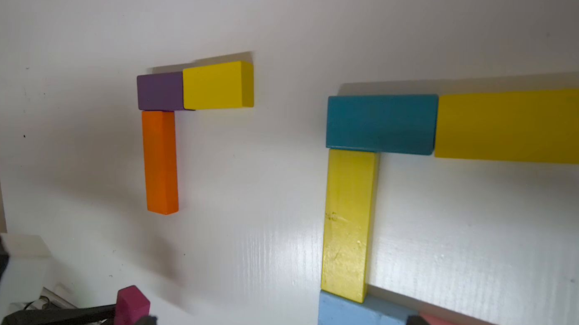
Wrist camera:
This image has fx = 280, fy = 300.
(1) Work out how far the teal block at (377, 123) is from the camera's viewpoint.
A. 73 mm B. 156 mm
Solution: B
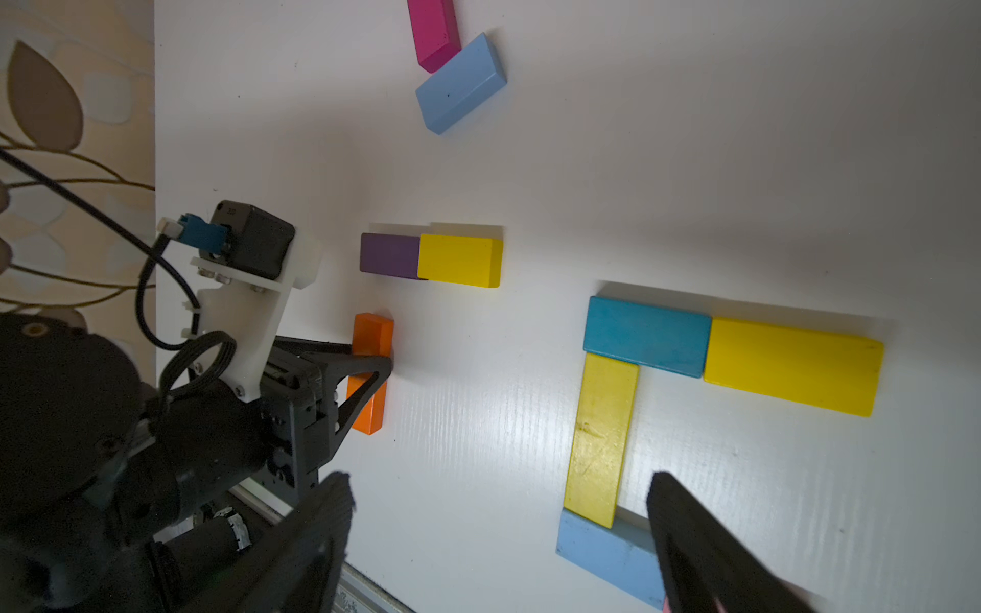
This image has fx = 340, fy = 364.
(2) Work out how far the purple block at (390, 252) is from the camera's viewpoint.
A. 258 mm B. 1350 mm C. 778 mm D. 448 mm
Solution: A
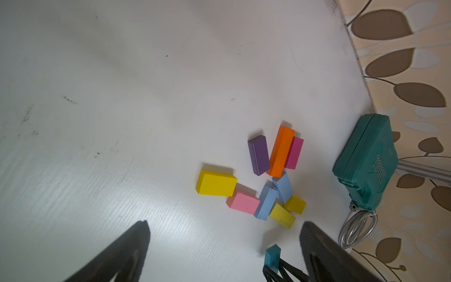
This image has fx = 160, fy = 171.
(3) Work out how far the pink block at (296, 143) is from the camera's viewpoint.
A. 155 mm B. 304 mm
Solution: B
